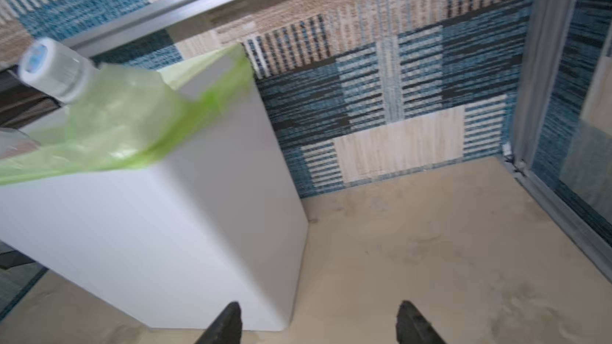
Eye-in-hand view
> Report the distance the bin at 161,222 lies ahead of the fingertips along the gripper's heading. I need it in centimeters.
11.6 centimeters.
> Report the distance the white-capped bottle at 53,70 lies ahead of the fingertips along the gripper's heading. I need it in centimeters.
9.2 centimeters.
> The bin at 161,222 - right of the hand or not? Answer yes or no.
No.
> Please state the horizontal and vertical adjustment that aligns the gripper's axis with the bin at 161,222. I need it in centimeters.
14.0 centimeters left and 3.9 centimeters down.
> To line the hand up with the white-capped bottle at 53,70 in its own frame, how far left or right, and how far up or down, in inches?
6.2 inches left and 3.1 inches up.
